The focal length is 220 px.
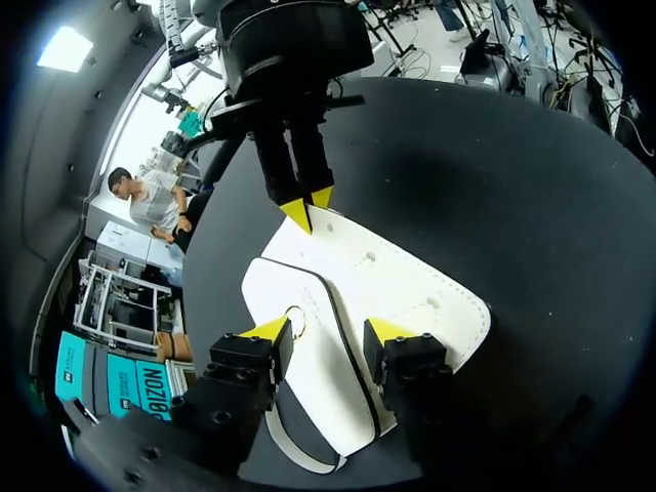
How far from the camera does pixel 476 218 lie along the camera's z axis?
13.5 centimetres

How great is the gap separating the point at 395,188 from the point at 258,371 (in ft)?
0.60

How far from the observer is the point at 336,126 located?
286 mm

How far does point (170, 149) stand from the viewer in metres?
3.35

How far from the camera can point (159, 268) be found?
305.2 cm

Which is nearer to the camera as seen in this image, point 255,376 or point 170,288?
point 255,376

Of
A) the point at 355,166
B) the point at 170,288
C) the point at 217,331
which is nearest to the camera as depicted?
the point at 355,166

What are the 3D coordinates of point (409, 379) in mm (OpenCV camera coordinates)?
(29, 48, 62)

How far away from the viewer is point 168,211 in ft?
4.08

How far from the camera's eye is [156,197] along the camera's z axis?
1154 millimetres

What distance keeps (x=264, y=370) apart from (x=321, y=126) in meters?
0.34

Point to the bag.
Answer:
(399, 282)

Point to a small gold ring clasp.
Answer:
(294, 320)

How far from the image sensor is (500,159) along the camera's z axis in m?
0.13

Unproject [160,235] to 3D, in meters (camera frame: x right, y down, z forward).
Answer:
(-1.190, -0.061, 1.210)

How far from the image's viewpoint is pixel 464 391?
0.10 meters

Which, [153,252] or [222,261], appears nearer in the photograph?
[222,261]

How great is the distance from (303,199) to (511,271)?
0.17 meters

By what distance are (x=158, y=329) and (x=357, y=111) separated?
3.62 meters
